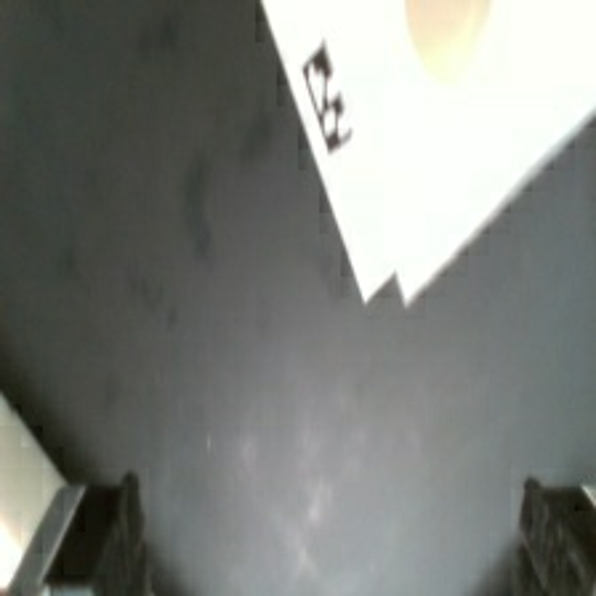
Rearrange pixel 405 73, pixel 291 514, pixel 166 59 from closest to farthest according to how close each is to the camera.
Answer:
pixel 405 73 < pixel 166 59 < pixel 291 514

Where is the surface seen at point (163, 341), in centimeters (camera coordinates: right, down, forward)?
(-6.0, 1.2, 18.2)

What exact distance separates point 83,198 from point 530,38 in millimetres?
159

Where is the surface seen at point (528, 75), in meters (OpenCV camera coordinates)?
(0.050, -0.027, 0.094)

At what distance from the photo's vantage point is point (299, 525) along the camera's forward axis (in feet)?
0.647

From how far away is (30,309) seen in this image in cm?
18.1

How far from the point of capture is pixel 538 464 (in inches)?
7.30

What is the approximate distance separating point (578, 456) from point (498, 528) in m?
0.038

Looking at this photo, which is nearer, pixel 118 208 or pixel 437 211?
pixel 437 211

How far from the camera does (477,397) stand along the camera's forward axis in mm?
181

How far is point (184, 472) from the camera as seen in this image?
0.636 feet

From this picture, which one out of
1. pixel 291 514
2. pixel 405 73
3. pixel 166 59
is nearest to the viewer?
pixel 405 73

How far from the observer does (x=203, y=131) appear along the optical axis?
164mm

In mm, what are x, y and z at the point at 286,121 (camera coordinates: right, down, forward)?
(-6, -37, 162)

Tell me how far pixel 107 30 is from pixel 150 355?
2.96 inches

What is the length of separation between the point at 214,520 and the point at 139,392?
0.048 metres

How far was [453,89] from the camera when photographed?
3.78 inches

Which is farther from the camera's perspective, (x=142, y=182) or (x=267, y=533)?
(x=267, y=533)

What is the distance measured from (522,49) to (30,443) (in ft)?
0.682

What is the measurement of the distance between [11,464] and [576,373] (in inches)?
9.47

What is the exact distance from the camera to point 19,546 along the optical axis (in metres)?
0.171

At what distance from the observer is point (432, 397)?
0.181m
